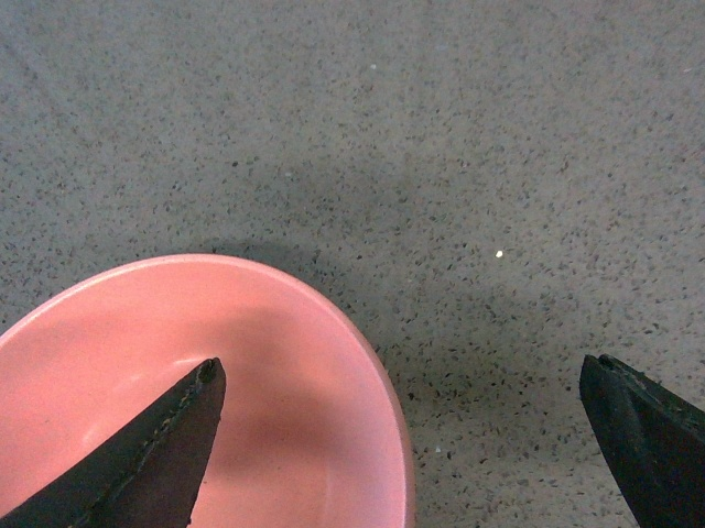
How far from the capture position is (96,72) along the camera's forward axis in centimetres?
26.6

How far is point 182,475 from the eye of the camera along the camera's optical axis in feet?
0.268

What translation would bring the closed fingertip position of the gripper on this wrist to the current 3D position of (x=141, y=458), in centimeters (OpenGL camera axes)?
(-4.1, -0.8, 3.1)

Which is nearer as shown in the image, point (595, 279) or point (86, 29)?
point (595, 279)

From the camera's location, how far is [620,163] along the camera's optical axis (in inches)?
8.74

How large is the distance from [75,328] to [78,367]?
16 millimetres

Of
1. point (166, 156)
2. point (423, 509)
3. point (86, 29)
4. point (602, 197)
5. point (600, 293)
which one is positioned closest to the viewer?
point (423, 509)

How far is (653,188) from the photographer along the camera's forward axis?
0.705ft

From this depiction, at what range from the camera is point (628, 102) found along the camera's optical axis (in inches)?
9.43

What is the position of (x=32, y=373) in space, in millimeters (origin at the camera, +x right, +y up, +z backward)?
(-102, -33, -138)

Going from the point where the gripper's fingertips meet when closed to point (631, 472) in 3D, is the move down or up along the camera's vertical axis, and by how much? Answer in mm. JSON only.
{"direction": "down", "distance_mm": 17}

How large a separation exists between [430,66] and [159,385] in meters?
0.222

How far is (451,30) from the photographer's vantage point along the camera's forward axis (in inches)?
10.60

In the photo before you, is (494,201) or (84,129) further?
(84,129)

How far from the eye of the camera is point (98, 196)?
0.224 metres

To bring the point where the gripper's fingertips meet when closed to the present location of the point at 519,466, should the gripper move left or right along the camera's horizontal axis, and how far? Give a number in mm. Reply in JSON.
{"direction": "right", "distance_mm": 55}

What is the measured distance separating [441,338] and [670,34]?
24.1 cm

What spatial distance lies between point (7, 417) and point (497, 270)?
0.189 m

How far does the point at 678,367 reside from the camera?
0.582ft

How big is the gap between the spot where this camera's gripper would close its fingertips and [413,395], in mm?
83

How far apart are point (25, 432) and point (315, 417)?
0.094 metres

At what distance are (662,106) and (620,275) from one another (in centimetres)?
11.3

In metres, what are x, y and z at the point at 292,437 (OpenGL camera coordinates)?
(-0.023, -0.064, -0.167)

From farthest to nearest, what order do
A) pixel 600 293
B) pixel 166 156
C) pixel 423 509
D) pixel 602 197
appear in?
pixel 166 156
pixel 602 197
pixel 600 293
pixel 423 509

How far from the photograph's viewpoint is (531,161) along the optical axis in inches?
8.83

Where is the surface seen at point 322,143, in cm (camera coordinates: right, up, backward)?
(-1.6, 6.7, -23.4)
